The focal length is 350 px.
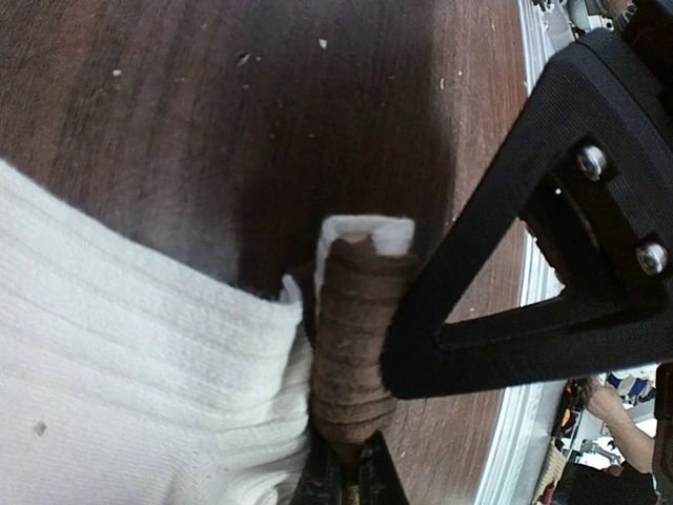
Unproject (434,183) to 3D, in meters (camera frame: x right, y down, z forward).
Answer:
(0.034, -0.031, 0.132)

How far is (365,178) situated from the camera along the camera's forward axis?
103 mm

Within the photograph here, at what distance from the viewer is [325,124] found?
0.09m

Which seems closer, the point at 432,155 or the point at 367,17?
the point at 367,17

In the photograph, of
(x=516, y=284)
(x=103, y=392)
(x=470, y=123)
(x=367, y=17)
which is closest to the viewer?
(x=103, y=392)

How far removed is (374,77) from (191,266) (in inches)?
3.20

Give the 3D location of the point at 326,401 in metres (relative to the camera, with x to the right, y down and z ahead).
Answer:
(-0.005, 0.033, 0.081)

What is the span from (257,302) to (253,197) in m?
0.02

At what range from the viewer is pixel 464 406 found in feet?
0.56

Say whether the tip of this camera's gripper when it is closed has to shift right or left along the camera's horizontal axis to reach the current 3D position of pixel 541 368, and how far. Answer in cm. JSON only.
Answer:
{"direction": "right", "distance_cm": 4.0}

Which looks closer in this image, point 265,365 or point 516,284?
point 265,365

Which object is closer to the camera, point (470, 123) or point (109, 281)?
point (109, 281)

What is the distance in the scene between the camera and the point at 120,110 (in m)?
0.05

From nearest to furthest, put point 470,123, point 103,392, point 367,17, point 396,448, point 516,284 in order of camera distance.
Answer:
point 103,392 < point 367,17 < point 396,448 < point 470,123 < point 516,284

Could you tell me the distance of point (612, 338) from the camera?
2.10 inches

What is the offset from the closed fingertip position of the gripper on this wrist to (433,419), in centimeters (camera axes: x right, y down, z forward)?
(3.9, 1.7, 5.3)

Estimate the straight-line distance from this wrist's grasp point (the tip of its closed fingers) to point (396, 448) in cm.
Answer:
4.3

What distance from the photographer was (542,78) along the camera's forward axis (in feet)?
0.17

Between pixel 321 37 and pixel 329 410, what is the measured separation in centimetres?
9.9

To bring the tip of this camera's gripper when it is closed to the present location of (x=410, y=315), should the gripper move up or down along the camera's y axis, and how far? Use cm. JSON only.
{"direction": "up", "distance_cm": 4.1}

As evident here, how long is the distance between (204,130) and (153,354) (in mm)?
46

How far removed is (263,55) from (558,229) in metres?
0.10

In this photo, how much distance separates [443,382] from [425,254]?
0.204ft

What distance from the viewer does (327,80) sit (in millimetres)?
89

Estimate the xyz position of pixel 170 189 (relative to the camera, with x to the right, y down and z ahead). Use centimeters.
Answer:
(-3.4, -1.4, 6.2)

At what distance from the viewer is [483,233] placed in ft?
0.22

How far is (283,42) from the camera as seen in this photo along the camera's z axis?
77 millimetres
